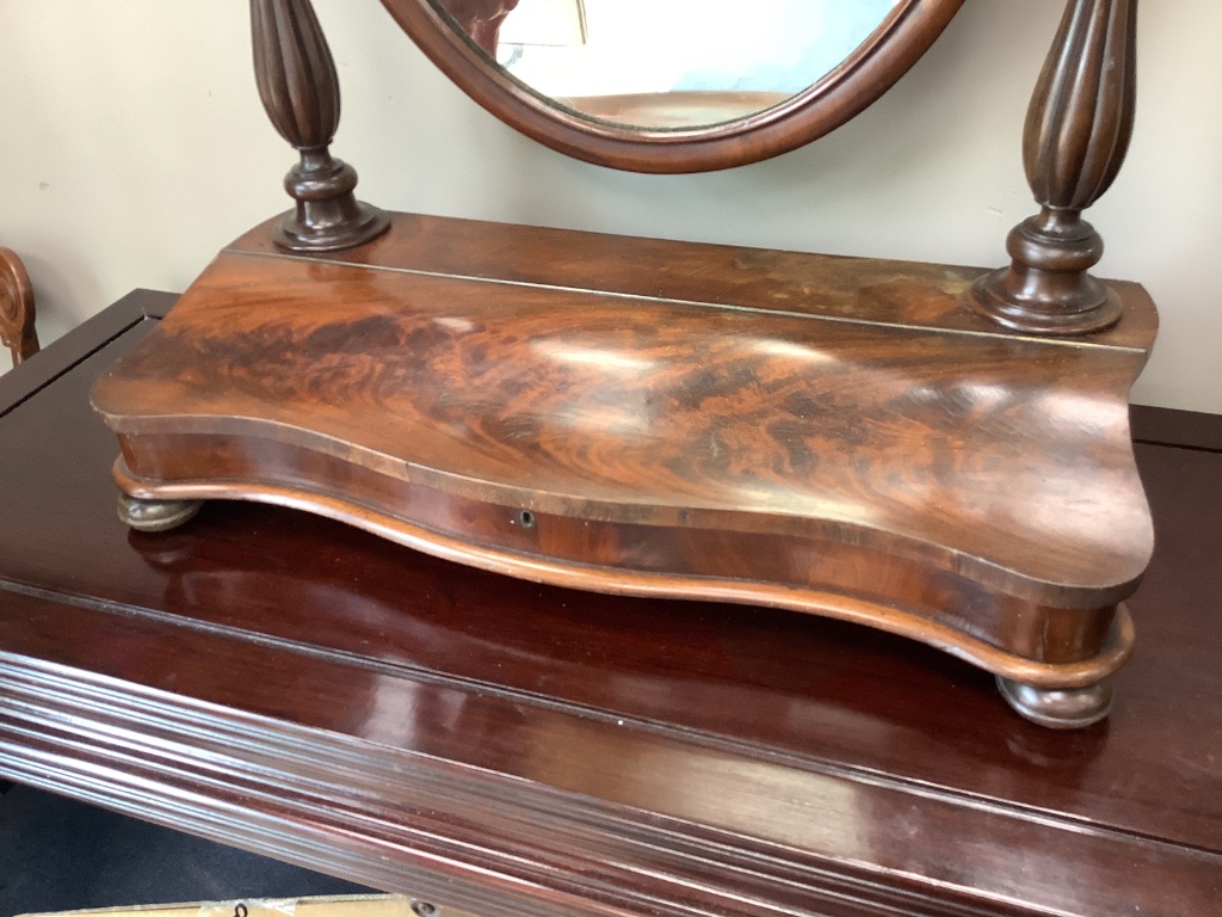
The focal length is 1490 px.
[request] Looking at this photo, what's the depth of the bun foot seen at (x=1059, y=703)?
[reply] 867 mm.
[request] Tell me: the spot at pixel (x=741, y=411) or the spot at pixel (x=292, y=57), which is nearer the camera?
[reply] The spot at pixel (x=741, y=411).
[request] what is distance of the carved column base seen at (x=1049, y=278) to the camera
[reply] 981 mm.
